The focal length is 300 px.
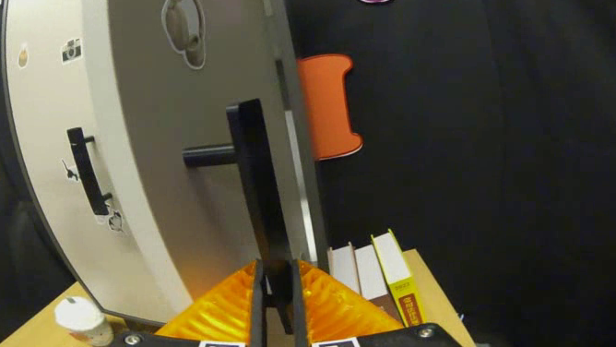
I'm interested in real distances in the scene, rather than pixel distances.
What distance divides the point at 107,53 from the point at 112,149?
0.149ft

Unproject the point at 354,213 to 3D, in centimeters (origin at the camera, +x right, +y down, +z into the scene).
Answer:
(13.2, 13.0, 81.7)

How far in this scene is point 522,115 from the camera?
2.274 ft

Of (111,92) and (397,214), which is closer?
(111,92)

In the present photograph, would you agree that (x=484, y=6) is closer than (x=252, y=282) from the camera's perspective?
No

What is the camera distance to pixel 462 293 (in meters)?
0.889

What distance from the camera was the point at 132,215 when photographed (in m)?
0.114

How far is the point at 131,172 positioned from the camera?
0.349 feet

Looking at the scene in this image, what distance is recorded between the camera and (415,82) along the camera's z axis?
70.8 cm

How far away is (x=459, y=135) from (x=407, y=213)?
11.31 inches

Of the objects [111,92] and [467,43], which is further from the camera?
[467,43]

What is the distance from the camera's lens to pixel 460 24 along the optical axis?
0.648m

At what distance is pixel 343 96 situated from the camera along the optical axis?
0.729 meters

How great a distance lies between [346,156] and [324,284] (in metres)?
0.664

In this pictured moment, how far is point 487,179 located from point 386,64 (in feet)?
1.593

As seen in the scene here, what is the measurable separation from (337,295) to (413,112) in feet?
2.334

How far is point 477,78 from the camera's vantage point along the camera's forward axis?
2.259 feet

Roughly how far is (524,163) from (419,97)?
1.414 feet

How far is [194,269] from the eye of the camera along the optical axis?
0.134m

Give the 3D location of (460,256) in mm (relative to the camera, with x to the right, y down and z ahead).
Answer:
(502, 324, 843)

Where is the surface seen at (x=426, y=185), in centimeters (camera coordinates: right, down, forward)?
(33.3, 4.9, 78.3)
